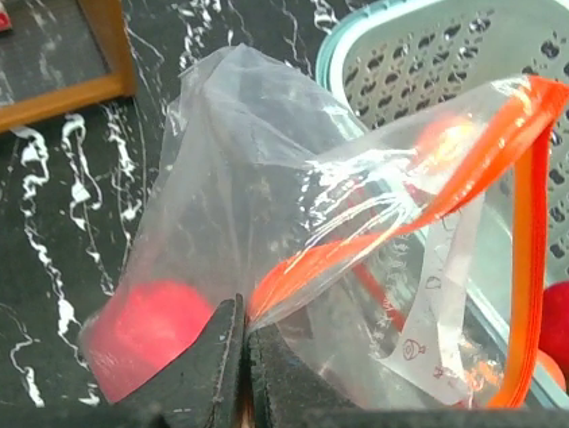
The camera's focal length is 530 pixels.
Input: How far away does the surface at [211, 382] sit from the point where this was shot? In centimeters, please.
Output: Looks like 8.9 cm.
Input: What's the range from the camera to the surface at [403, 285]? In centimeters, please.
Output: Around 20.0 cm.
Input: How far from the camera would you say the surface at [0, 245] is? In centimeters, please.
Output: Looks like 41.3 cm.
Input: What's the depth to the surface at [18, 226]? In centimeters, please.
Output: Roughly 42.3 cm from the viewpoint.
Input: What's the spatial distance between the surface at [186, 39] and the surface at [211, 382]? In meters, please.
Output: Best guess: 0.507 m.
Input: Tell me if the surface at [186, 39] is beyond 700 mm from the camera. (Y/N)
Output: N
